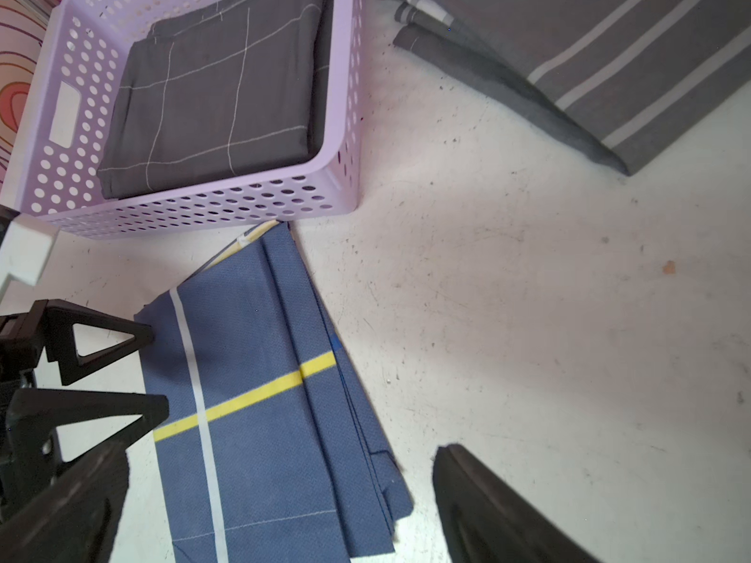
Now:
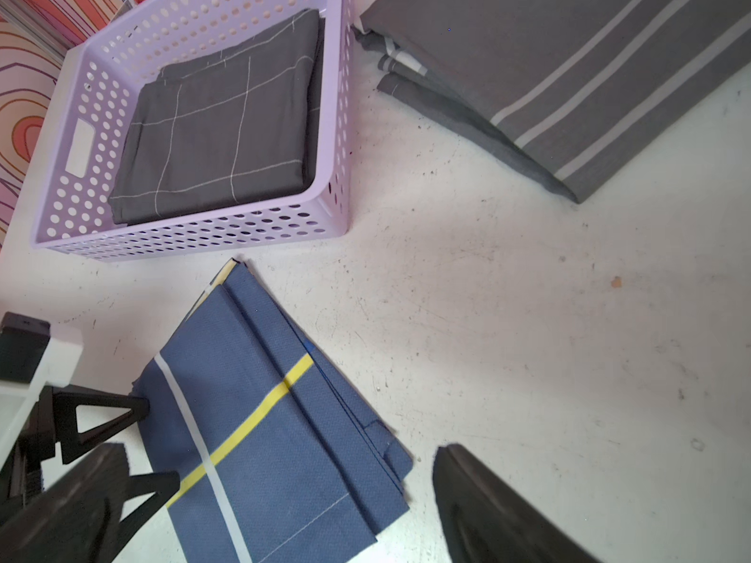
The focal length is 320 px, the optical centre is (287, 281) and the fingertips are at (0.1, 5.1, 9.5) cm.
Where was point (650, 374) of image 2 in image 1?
[704, 374]
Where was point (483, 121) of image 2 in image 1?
[517, 79]
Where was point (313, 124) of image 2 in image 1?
[320, 84]
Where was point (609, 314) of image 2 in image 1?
[658, 304]
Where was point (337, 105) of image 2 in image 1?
[348, 62]
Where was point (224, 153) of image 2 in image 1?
[221, 119]
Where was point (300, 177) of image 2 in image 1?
[305, 146]
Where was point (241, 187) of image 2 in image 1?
[239, 157]
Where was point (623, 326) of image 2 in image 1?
[675, 319]
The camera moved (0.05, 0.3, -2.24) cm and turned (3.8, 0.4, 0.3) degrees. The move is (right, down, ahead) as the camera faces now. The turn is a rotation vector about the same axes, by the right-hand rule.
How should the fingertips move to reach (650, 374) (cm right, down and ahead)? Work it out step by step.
Same point in image 1: (704, 374)
Lens distortion: small
Corrected for the turn = (704, 374) rotated by (-3.8, -0.4, -0.3) degrees = (707, 394)
Disparity in x = 707 − 650 = 57 px
Pixels from centre = 707 − 287 = 420 px
Depth = (focal length × move right − pixels from centre × move ahead) / disparity = (320 × 0.05 − 420 × (-2.24)) / 57 = (16 − (-940.8)) / 57 = 956.8 / 57 = 16.8 cm
Right of the camera ≈ 19.1 cm
Down from the camera ≈ 4.6 cm
Offset = (right, down, depth) − fingertips = (19.1, 4.6, 16.8) − (0.1, 5.1, 9.5) = (19.0, -0.5, 7.3) cm
Would closing now pinch that exact spot? no
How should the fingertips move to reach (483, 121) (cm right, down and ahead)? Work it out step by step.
Same point in image 1: (517, 79)
Lens distortion: small
Corrected for the turn = (517, 79) rotated by (-3.8, -0.4, -0.3) degrees = (504, 107)
Disparity in x = 504 − 483 = 21 px
Pixels from centre = 504 − 287 = 217 px
Depth = (focal length × move right − pixels from centre × move ahead) / disparity = (320 × 0.05 − 217 × (-2.24)) / 21 = (16 − (-486.08)) / 21 = 502.08 / 21 = 23.9 cm
Right of the camera ≈ 14.7 cm
Down from the camera ≈ -11.2 cm
Offset = (right, down, depth) − fingertips = (14.7, -11.2, 23.9) − (0.1, 5.1, 9.5) = (14.6, -16.3, 14.4) cm
Would closing now pinch that exact spot? no
